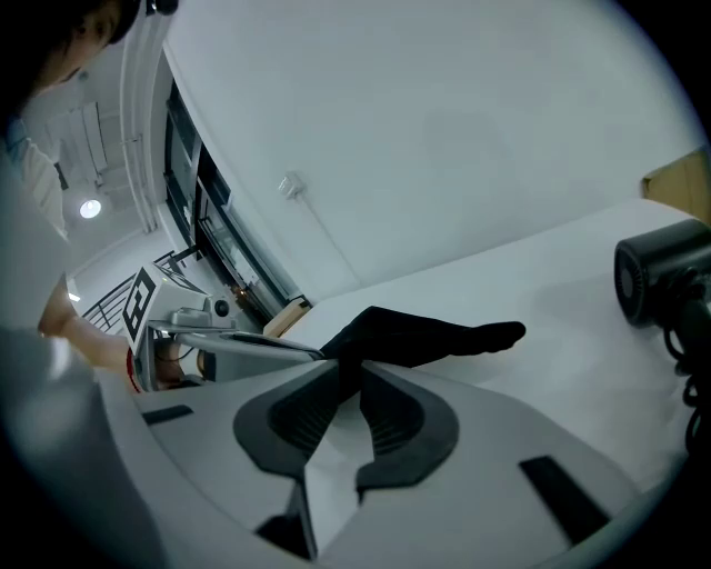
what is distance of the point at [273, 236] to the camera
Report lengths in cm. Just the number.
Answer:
82.8
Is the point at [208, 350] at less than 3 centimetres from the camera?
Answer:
No.
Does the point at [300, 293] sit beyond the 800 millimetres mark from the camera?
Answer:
Yes.
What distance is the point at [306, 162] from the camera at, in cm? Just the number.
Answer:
53.4
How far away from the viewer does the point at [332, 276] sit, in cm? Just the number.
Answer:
78.2
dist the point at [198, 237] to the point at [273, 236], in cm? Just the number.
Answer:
298.4
